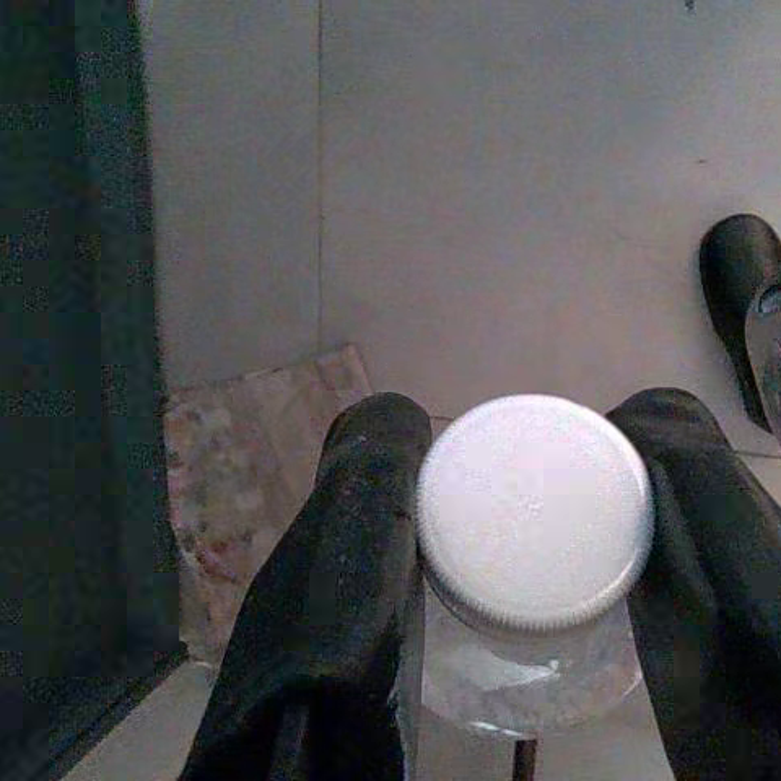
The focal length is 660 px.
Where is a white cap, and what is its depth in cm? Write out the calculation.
Location: (536, 500)
Edge pixels: (536, 396), (536, 632)
Size in the image = 632 - 396 = 236 px
Actual size ~ 2.7 cm
Distance from the camera = focal length * actual size / size in the image = 660 * 2.7 / 236 = 7.6 cm
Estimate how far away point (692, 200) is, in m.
0.616
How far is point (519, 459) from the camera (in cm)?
7.7
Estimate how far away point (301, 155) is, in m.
0.691
